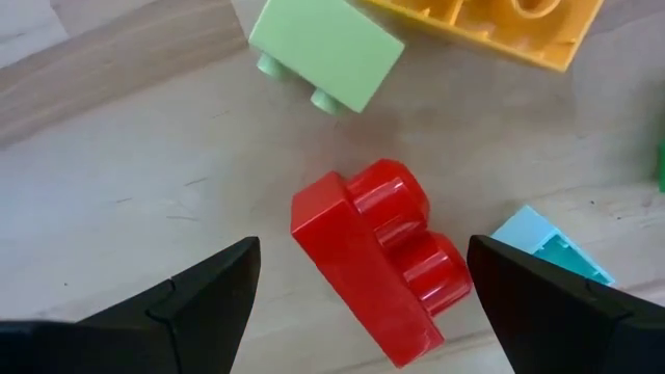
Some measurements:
How far is the red block at 376,259 displaced sideways from the gripper fingers?
=> 2mm right
Is the separation between the pale green block at 324,47 and the tool tip below 40mm? Answer yes or no.
=> No
right of the claw: the yellow block at 499,24? Answer yes or no.
=> Yes
up or down in the cam view to aim at the yellow block at 499,24
=> Up
